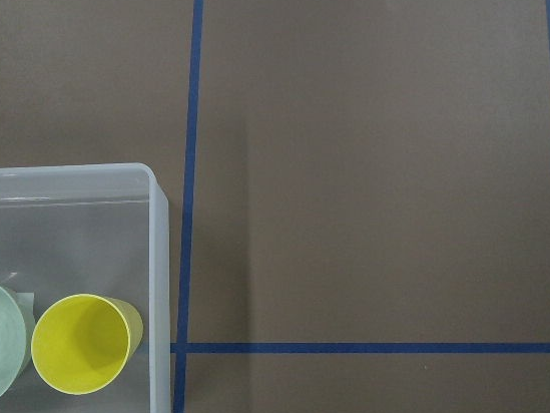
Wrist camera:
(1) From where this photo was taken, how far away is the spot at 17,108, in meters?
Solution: Looks like 0.484 m.
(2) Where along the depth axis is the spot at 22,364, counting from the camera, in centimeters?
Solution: Roughly 41.7 cm from the viewpoint.
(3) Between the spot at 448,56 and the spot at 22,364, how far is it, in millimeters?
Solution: I'd say 520 mm.
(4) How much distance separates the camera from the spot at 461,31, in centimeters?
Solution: 51.1 cm from the camera.
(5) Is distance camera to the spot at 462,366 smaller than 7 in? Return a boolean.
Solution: false
